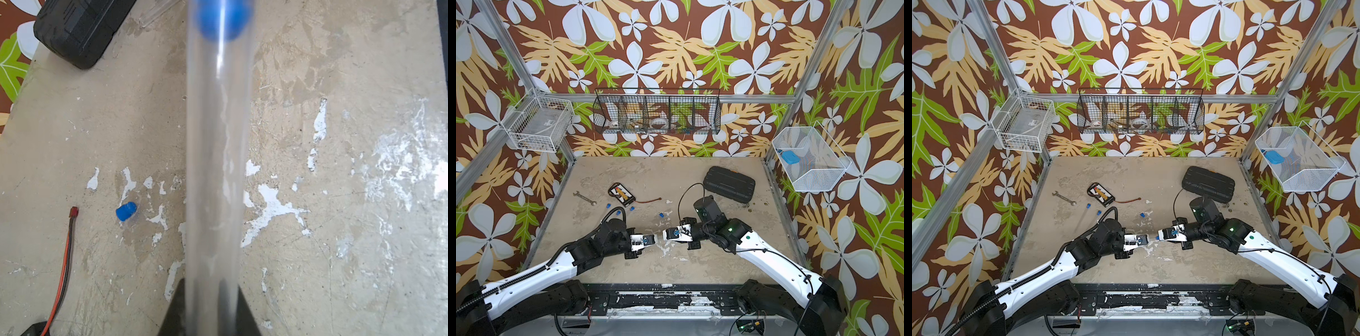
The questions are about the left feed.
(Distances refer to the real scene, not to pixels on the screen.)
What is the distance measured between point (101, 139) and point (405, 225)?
14.14 inches

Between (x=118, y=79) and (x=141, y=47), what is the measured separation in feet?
0.197

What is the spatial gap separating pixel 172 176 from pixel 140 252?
0.286 ft

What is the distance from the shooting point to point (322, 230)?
20.7 centimetres

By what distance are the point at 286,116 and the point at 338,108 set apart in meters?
0.046

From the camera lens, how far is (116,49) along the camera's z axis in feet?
1.282

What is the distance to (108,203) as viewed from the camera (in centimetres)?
30.1

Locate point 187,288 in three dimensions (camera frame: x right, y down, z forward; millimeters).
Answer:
(-10, 30, 65)

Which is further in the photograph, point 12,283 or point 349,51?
point 12,283

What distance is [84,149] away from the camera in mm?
349

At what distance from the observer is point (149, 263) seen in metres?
0.257

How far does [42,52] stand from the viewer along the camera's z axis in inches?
19.72

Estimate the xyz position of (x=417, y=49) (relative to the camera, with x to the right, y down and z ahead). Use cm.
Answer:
(16.9, -9.8, 21.8)

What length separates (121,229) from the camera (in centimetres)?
28.2

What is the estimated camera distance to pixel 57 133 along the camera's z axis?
15.30 inches

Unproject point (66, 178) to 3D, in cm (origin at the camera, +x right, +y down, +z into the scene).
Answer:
(-24.1, 1.6, 34.7)

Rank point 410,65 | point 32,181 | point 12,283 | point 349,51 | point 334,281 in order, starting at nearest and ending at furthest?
point 334,281
point 410,65
point 349,51
point 12,283
point 32,181

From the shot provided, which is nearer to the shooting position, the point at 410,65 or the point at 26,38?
the point at 410,65

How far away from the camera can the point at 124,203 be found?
0.958 ft

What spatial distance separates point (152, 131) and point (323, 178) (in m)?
0.210

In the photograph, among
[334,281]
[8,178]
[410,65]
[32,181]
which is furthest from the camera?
[8,178]

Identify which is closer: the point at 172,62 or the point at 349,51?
the point at 349,51

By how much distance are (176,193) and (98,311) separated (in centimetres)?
15.0
